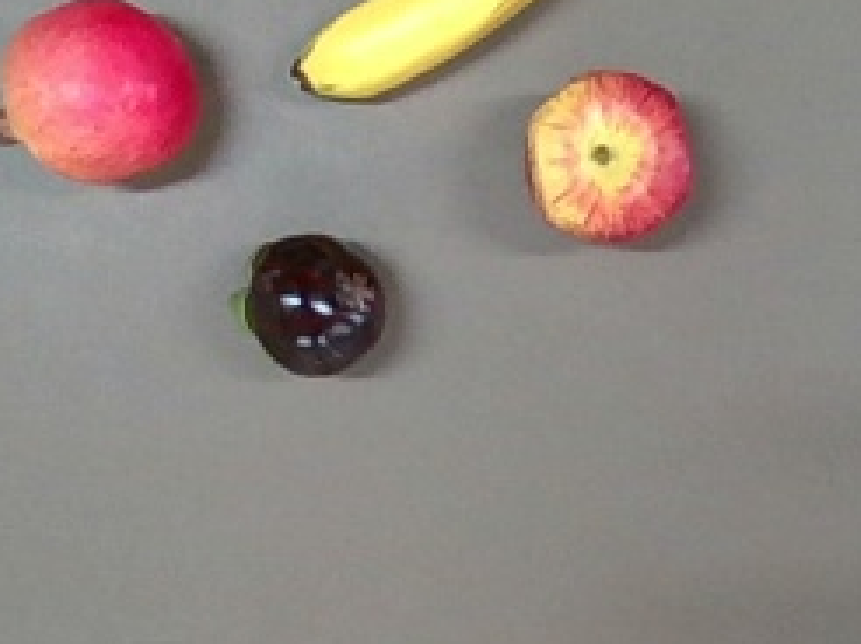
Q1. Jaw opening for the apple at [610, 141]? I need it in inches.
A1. 2.5 inches

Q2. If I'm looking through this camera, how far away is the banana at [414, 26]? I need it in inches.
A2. 22.0 inches

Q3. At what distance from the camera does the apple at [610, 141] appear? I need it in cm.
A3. 54.0 centimetres

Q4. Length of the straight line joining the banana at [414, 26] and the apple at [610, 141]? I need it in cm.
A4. 9.7 centimetres

